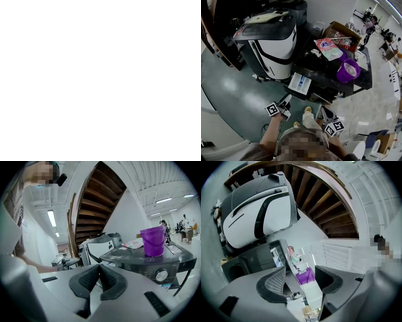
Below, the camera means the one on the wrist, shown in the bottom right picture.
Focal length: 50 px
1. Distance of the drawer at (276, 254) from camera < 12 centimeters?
No
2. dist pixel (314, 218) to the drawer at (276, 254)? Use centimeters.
163.9
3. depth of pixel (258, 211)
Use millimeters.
267
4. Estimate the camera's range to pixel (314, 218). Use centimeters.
152.5
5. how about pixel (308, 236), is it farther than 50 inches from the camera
Yes
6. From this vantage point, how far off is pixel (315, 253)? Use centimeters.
362.8
